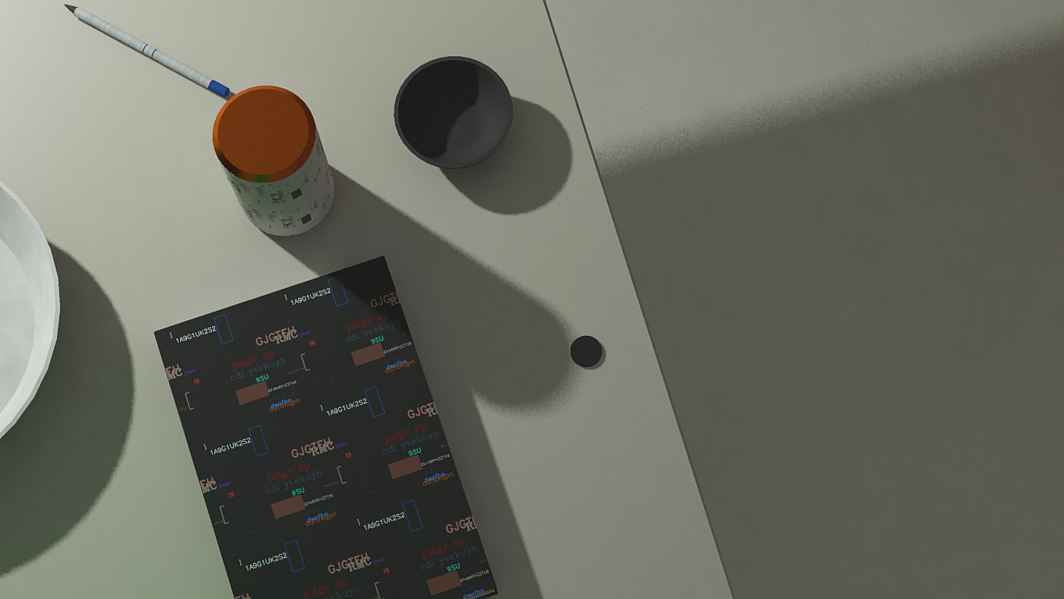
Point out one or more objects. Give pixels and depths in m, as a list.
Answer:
- pen (149,50): 1.373 m
- book (323,446): 1.273 m

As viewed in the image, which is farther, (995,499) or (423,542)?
(995,499)

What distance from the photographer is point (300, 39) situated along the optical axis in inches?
54.44

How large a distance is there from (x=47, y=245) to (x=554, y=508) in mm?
381

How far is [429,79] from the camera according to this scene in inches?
53.38

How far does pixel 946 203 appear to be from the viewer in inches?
87.22

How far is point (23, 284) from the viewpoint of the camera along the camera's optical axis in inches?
52.41

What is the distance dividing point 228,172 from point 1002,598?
1180mm

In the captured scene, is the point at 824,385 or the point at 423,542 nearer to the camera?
the point at 423,542

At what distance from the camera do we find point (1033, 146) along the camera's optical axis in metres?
2.233

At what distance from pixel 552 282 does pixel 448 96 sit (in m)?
0.153

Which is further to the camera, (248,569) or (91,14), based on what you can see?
(91,14)

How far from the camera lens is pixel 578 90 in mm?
2255

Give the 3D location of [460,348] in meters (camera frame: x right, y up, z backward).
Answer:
(-0.049, -0.033, -1.321)

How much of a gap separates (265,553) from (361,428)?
0.102 m

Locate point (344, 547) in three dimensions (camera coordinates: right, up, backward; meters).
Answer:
(-0.121, -0.160, -1.255)

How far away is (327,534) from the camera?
4.125 ft

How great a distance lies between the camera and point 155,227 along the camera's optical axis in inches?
52.98
